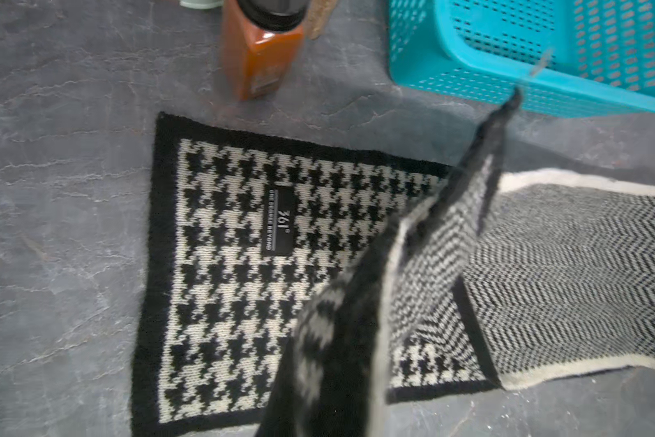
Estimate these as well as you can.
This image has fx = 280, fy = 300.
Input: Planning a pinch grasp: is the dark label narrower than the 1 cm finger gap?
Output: no
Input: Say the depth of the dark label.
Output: 24.0 cm
